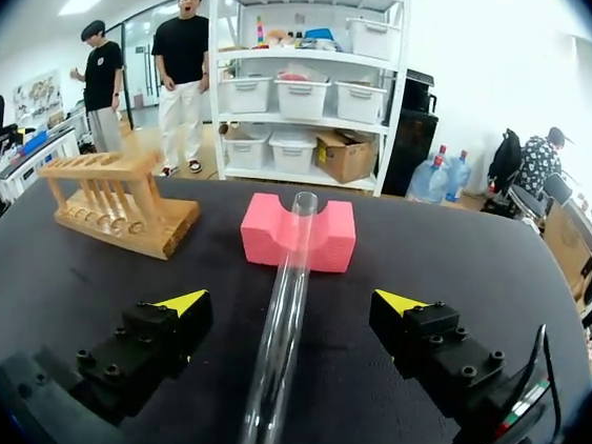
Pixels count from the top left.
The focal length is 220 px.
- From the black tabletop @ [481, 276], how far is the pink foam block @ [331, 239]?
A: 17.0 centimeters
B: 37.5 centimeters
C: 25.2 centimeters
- A
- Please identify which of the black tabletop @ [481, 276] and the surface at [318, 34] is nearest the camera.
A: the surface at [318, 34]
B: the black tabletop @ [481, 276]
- B
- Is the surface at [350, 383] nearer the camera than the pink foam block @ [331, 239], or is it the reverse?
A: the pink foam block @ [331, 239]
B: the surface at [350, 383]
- B
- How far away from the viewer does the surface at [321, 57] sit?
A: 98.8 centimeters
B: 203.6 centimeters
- A
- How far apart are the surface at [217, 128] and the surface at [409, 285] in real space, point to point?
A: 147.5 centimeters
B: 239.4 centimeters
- A
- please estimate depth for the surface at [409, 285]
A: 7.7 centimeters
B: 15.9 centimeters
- B
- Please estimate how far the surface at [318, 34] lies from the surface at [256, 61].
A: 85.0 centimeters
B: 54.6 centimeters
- B
